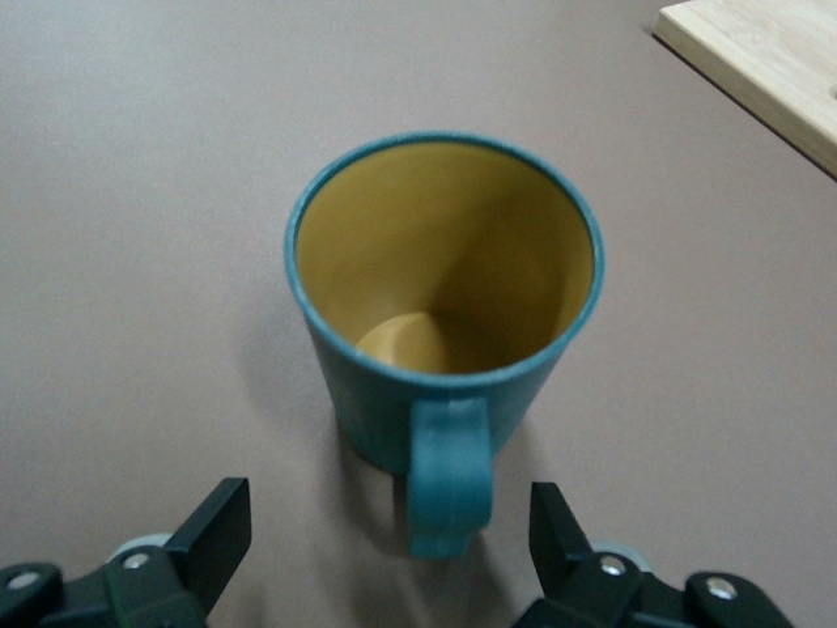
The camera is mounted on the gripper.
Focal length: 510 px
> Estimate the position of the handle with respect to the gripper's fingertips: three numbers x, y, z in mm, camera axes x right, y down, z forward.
(16, -28, -55)
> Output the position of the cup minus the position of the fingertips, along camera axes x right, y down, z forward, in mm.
(19, -86, 29)
